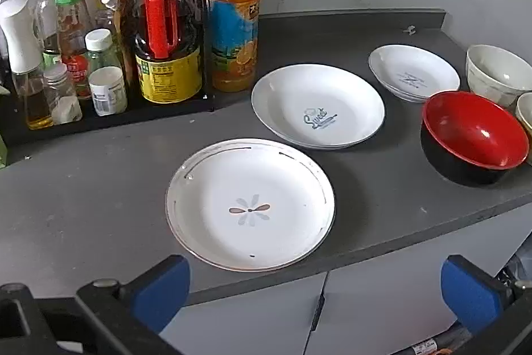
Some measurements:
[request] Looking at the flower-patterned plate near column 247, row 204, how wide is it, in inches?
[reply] 8.0in
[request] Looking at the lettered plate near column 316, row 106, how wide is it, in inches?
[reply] 8.2in
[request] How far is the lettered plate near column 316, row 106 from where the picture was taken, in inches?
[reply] 27.3in
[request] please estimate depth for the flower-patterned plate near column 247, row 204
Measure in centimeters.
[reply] 52.9cm
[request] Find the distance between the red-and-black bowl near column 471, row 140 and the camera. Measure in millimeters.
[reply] 651mm
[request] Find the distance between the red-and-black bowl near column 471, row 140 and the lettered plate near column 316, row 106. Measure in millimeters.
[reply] 259mm
